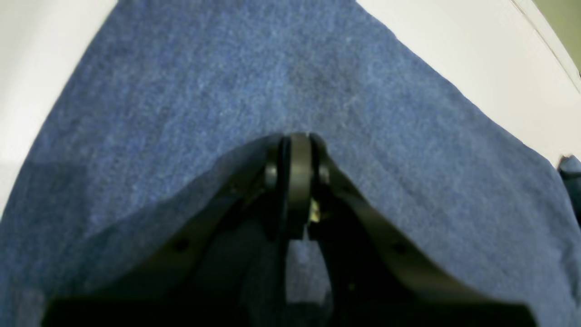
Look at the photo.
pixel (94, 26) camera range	10.0 centimetres.
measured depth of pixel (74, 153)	8.8 centimetres.
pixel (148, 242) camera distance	9.1 centimetres.
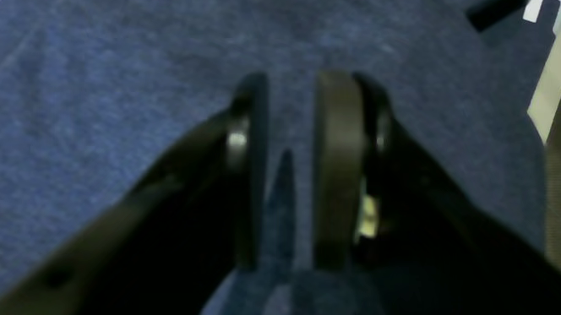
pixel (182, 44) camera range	16.3 centimetres.
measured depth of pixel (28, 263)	16.1 centimetres.
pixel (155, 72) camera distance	16.6 centimetres.
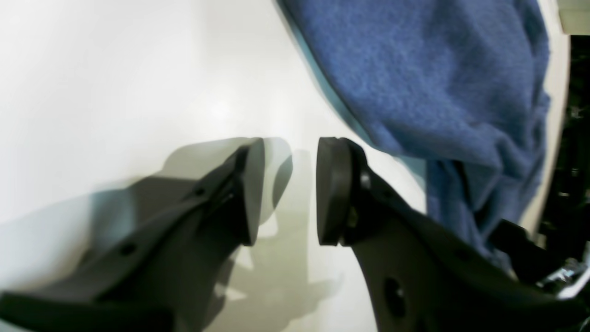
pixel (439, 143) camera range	17.6 centimetres.
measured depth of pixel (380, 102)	15.4 centimetres.
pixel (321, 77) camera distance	14.1 centimetres.
